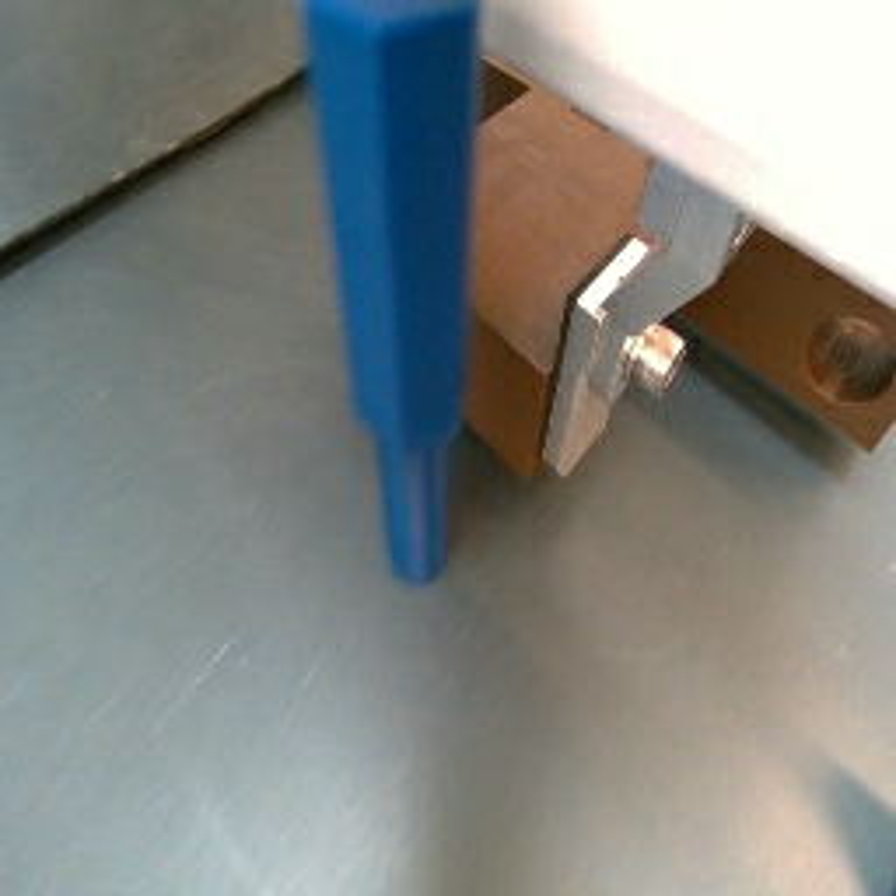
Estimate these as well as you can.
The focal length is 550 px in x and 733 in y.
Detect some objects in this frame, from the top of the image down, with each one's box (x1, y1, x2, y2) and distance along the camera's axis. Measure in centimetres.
brown metal block: [466, 88, 648, 480], 15.2 cm
silver metal bracket: [542, 161, 752, 476], 11.0 cm
brown metal block: [676, 231, 896, 452], 15.6 cm
metal screw: [626, 326, 686, 396], 10.8 cm

